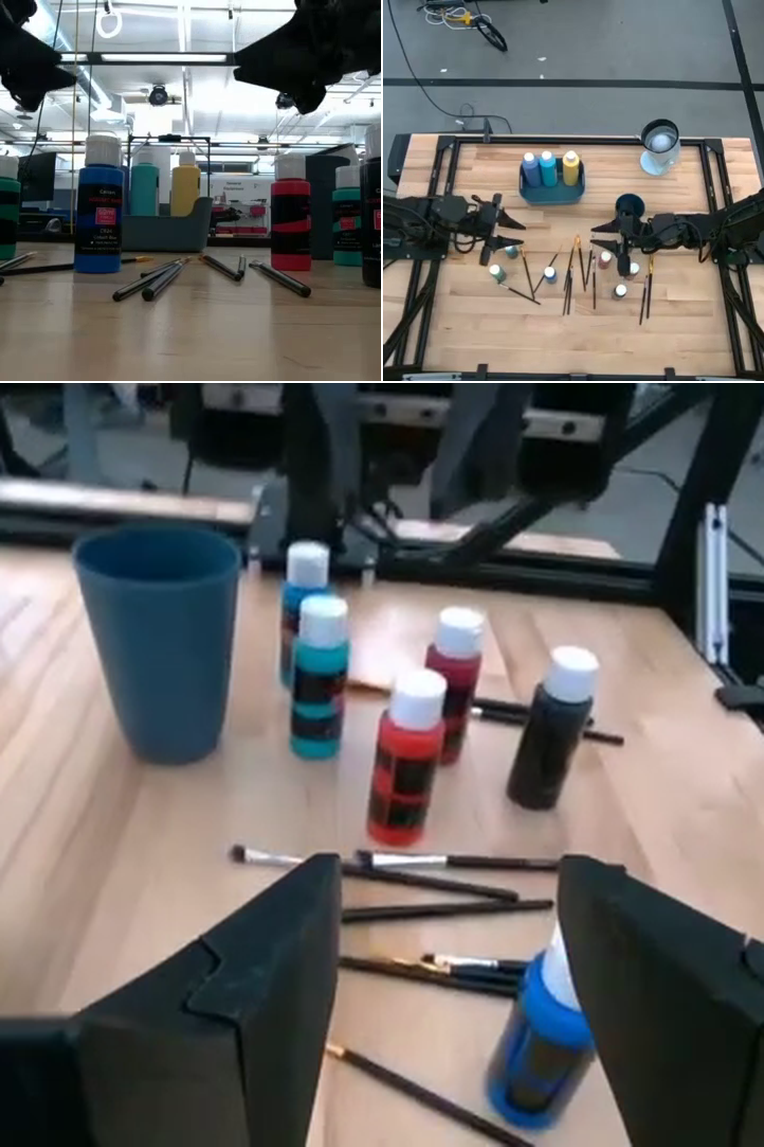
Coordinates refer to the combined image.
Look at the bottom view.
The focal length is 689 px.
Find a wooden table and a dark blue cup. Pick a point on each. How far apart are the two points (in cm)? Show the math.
Wooden table: at (70, 808), depth ≈ 37.5 cm
Dark blue cup: at (160, 636), depth ≈ 34.6 cm
Gap across the image ≈ 10.6 cm
Depth gap = 37.5 − 34.6 = 2.9 cm
Total distance = √(gap across the image² + depth gap²) = √(10.6² + 2.9²) = 11.0 cm
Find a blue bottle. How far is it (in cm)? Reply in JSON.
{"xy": [542, 1018], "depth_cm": 22.8}
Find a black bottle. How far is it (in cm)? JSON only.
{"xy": [551, 729], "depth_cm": 38.7}
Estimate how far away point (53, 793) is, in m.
0.383
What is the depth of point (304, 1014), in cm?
8.2
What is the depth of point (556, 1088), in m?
0.250
